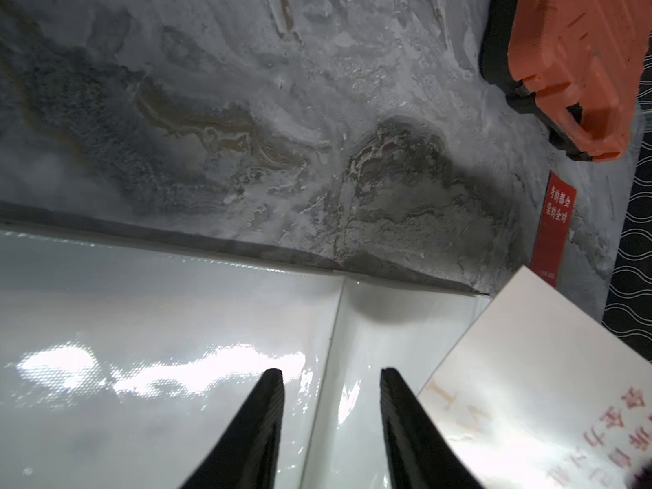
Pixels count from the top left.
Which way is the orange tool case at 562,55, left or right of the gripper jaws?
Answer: To grasp the orange tool case at 562,55, the jaws have to slide right.
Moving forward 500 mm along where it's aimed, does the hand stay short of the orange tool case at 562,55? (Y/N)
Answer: N.
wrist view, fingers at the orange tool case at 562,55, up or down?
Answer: Going by the hand-eye camera, the hand must shift toward the orange tool case at 562,55 up.
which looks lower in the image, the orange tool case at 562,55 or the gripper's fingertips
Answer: The gripper's fingertips are lower in the image.
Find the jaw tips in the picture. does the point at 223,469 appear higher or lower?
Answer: In the picture, the point at 223,469 appears lower than the jaw tips.
